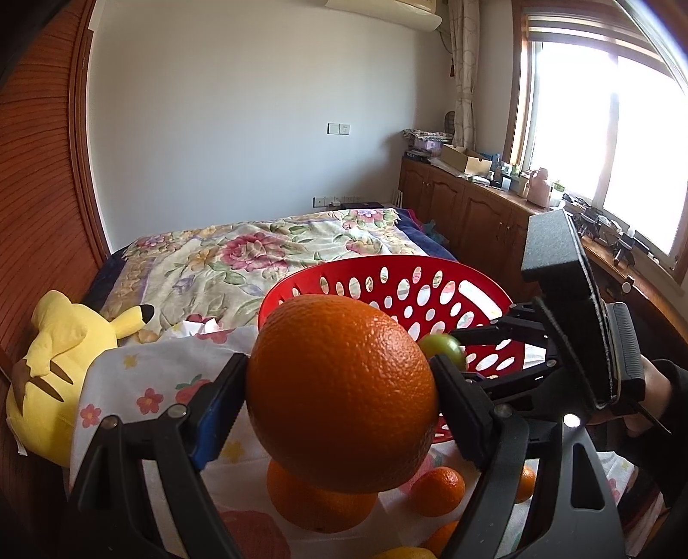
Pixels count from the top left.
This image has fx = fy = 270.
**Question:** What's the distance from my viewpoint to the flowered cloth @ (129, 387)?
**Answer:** Roughly 22.0 cm from the viewpoint.

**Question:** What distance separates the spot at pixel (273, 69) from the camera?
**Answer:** It's about 130.1 cm away.

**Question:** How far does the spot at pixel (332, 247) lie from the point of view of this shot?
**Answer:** 108.8 cm, roughly.

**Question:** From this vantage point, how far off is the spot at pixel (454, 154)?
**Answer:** Roughly 153.2 cm from the viewpoint.

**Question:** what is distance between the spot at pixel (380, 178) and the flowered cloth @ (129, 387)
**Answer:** Around 220.6 cm, point to point.

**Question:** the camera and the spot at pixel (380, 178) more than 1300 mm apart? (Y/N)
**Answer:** Y

